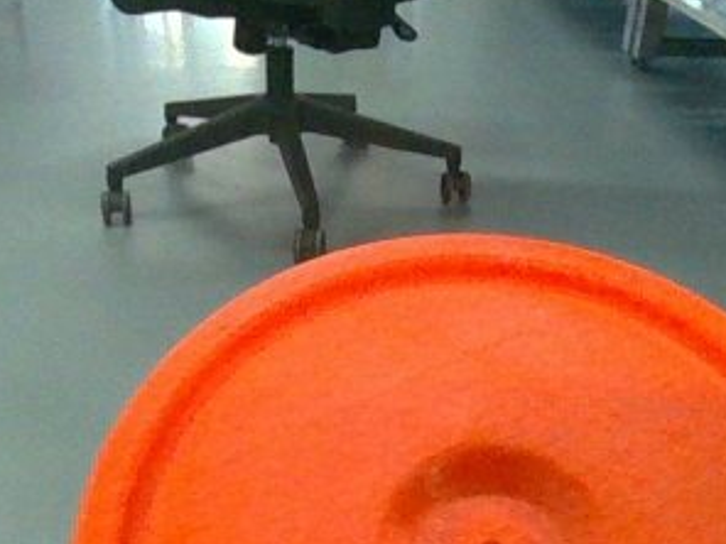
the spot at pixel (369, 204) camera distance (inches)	71
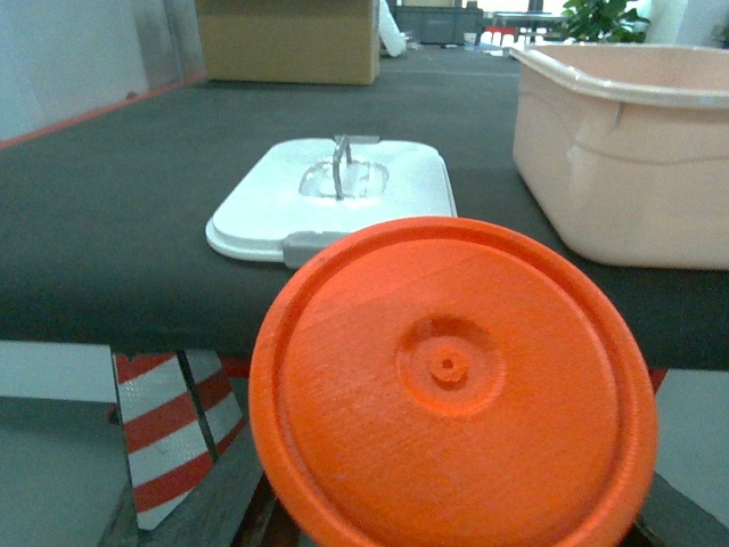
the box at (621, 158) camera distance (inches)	13
